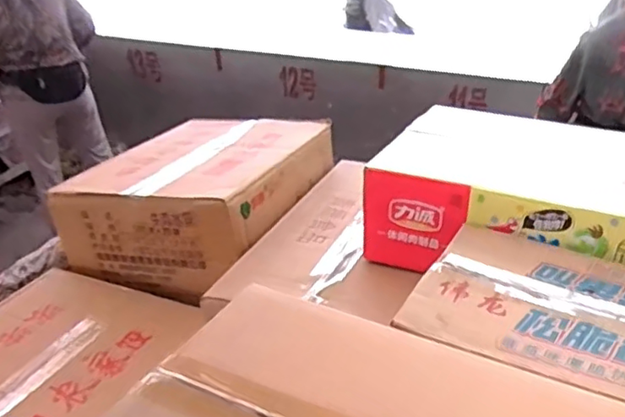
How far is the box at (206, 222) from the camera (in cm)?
100.0
